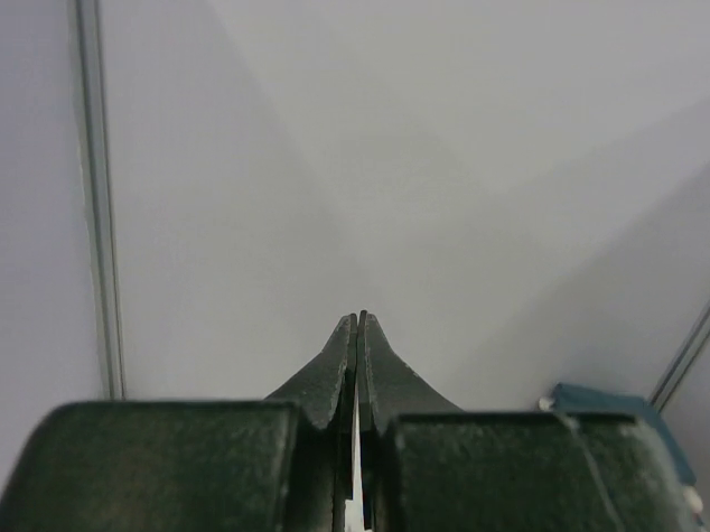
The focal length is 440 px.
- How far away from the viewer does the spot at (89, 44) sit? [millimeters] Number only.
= 580
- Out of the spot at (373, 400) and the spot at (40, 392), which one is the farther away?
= spot at (40, 392)
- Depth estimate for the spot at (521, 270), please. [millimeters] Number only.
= 829
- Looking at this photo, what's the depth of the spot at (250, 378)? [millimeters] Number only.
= 880
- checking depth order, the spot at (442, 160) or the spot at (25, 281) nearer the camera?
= spot at (25, 281)
